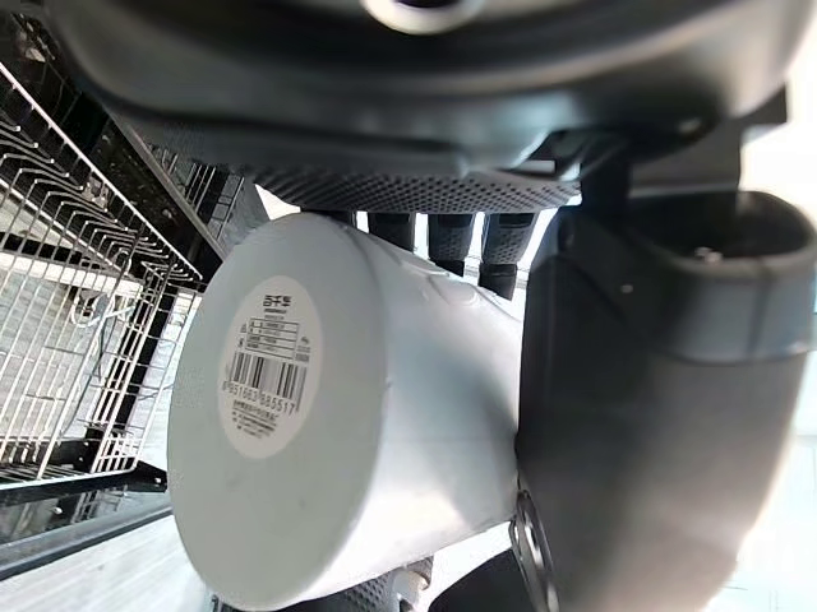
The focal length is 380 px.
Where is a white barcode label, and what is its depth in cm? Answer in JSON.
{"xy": [271, 357], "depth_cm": 6.6}
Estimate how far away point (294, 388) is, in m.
0.061
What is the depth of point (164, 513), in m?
0.496
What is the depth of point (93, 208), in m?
0.448
